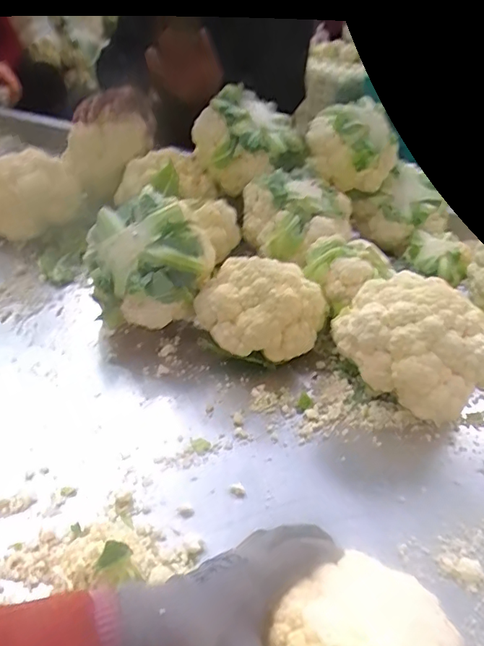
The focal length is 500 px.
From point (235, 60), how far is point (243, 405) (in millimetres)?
1002

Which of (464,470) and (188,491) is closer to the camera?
(188,491)

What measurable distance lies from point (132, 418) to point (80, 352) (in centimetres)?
14.3

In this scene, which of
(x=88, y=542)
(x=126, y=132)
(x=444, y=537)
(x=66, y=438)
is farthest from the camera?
(x=126, y=132)

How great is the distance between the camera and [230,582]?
1.044 feet

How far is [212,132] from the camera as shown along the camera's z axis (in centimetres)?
88.9

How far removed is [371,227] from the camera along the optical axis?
94.8cm

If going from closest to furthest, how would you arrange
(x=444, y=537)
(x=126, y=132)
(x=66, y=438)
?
(x=444, y=537)
(x=66, y=438)
(x=126, y=132)

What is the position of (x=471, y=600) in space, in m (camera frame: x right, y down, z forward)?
(0.207, 0.251, 0.451)

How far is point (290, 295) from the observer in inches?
24.42

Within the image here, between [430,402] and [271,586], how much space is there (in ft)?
1.052

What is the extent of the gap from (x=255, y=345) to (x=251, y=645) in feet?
1.254

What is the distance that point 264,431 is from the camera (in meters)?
0.590

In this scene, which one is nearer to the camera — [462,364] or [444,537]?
[444,537]

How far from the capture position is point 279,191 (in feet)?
2.722

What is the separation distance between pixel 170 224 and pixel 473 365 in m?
0.411

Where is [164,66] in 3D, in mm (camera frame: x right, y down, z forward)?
(-145, -479, 934)

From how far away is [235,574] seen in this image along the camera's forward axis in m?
0.324

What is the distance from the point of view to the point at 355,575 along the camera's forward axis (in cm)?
35.1

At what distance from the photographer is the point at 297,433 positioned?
1.941ft

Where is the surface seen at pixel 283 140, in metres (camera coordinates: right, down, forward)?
(0.073, -0.321, 0.877)

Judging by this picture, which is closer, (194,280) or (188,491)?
(188,491)

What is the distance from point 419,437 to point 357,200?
0.524m
